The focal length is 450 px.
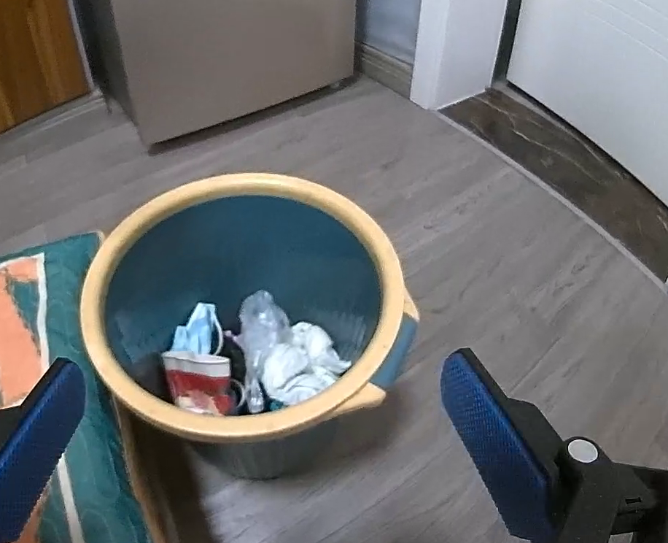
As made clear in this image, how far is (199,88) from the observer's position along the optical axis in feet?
2.710

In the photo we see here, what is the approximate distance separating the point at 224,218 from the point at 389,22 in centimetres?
82.6

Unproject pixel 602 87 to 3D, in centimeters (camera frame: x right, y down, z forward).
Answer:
(70.3, -43.9, 92.4)

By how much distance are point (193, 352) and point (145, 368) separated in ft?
0.185

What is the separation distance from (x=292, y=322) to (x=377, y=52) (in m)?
0.834

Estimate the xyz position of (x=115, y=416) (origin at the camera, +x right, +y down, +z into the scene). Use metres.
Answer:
(-0.168, 0.119, 0.312)

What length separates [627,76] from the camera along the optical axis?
842 mm

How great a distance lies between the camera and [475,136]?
991 millimetres

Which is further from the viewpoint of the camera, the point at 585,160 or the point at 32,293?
the point at 585,160

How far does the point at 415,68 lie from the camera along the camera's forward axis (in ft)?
3.313

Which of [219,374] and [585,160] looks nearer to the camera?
[219,374]

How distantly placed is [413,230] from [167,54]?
22.20 inches

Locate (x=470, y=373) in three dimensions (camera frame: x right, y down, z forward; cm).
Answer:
(3.4, 2.5, 10.7)

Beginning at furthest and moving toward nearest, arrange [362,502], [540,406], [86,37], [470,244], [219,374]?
[86,37], [470,244], [540,406], [362,502], [219,374]

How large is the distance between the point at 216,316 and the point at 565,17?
3.636 feet

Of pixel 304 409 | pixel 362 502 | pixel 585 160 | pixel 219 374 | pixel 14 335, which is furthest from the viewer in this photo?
pixel 585 160

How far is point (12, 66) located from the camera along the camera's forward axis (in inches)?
28.14

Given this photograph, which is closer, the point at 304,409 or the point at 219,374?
the point at 304,409

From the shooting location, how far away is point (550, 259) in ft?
2.468

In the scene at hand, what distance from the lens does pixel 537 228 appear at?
0.802 meters

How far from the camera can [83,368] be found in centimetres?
31.1

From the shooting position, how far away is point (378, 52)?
1067mm

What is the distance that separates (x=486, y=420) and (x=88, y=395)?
305mm
